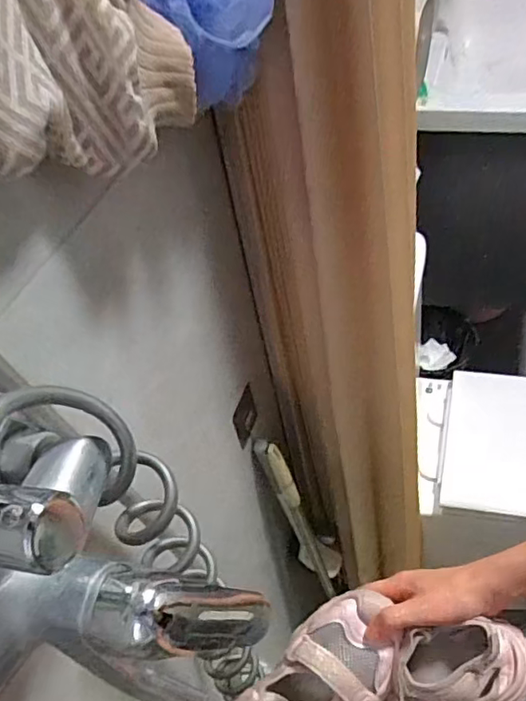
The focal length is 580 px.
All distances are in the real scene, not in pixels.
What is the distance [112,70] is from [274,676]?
440 mm

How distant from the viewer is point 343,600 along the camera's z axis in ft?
1.57

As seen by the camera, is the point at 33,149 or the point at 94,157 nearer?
the point at 33,149

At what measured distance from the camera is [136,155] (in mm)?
394

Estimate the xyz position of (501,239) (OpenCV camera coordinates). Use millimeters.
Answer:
(581, -259, 1420)

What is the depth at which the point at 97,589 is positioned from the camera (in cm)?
26.1

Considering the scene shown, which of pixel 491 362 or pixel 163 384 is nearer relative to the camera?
pixel 163 384

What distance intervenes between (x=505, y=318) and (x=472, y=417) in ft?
2.52

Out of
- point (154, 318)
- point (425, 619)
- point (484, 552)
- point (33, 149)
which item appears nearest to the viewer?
point (33, 149)

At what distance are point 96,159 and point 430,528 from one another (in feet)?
2.83

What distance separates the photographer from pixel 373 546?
1.02 m

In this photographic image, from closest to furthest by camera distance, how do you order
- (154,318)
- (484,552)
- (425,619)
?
(425,619)
(154,318)
(484,552)

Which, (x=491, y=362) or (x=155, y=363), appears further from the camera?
(x=491, y=362)

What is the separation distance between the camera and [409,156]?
1210 mm

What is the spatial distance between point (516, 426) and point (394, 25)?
0.70 meters

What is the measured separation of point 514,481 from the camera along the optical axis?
1.01m

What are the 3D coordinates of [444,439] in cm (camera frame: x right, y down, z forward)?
(36.2, 17.9, 110.7)

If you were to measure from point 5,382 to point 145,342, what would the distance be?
0.20 metres

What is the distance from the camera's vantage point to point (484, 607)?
1.442 feet

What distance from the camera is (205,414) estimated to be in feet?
2.07

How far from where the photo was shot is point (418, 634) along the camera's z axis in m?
0.45

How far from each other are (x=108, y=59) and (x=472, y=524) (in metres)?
0.90

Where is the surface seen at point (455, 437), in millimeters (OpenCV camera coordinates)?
(384, 175, 1103)
